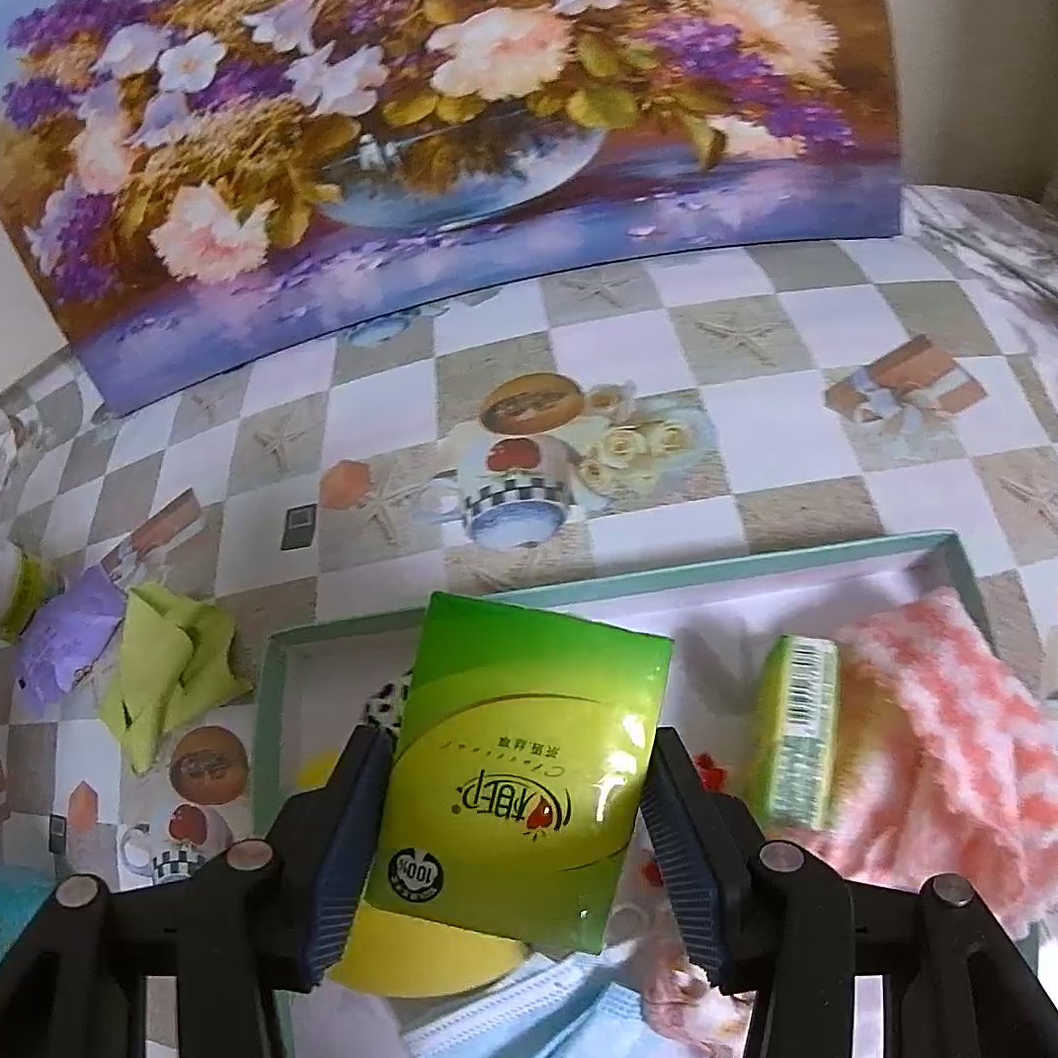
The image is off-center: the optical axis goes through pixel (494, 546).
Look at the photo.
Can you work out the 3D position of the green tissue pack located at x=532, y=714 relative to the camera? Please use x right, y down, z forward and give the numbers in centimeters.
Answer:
[0.5, 2.4, 10.5]
